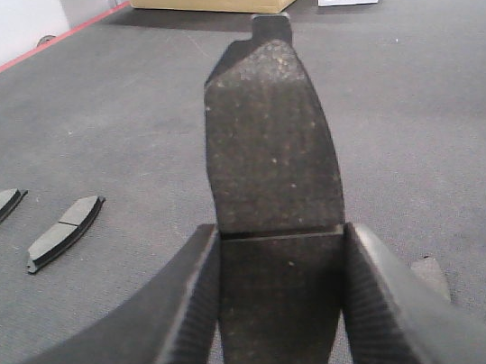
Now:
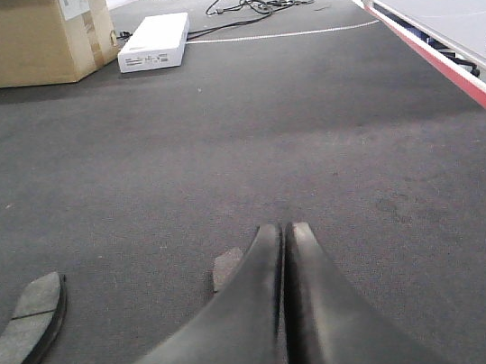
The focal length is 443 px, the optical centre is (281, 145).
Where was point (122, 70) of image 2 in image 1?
[320, 3]
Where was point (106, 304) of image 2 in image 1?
hidden
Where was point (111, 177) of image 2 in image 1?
hidden
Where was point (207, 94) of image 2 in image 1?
[405, 47]
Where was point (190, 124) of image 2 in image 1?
[386, 86]
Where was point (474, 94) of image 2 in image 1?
out of view
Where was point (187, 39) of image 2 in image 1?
out of view
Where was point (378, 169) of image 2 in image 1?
out of view
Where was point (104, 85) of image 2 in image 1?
[302, 19]
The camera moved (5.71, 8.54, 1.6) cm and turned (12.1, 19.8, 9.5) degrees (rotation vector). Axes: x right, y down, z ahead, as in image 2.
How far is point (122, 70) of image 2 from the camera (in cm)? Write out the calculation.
Match in image 1: (320, 3)
Lens distortion: small
Corrected for the turn = (320, 3) rotated by (-12.1, -19.8, -9.5) degrees = (150, 107)
Shift in y = 107 - 70 = 37 px
Pixels from centre = 107 - 145 = -38 px
Depth = (focal length * move down - pixels from centre * move ahead) / shift = (443 * 8.54 - (-38) * 1.6) / 37 = (3783.22 - (-60.8)) / 37 = 3844.02 / 37 = 103.9 cm
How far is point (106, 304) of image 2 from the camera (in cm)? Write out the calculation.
Match in image 1: hidden, so can't triangulate
Depth ≈ 35.9 cm
